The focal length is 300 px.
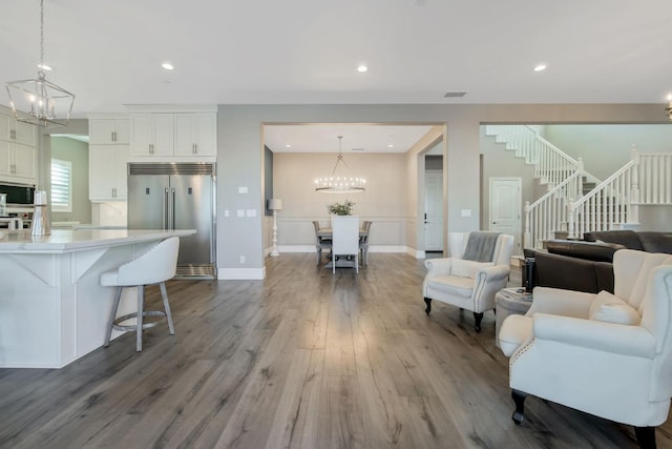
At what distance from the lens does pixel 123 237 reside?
238 cm

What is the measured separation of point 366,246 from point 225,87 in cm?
402

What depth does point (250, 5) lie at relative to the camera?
2.66 m

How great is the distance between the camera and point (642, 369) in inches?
52.2

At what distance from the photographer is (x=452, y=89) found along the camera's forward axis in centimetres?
440

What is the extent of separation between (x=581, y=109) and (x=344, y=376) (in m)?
5.65

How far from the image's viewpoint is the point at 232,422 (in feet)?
5.24

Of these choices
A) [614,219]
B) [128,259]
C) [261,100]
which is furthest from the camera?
[614,219]

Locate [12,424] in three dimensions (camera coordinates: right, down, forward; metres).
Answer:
(-1.67, 1.03, 1.57)

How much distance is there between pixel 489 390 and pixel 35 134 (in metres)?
7.90

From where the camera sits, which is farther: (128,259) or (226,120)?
(226,120)

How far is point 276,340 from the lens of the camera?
8.77 ft

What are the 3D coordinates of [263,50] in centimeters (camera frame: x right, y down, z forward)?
(-81, -192, 338)

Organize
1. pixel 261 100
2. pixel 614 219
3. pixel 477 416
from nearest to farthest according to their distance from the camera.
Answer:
pixel 477 416 < pixel 261 100 < pixel 614 219

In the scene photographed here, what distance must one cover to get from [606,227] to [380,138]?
15.5ft

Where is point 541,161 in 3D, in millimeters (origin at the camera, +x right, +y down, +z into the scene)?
(4898, -1503, 7266)

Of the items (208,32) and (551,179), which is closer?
(208,32)

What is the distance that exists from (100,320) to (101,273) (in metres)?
0.39

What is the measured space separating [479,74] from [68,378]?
5.04 metres

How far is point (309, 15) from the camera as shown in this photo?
2783 mm

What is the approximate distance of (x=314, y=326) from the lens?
299cm

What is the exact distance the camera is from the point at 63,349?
86.2 inches

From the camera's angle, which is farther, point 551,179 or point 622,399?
point 551,179
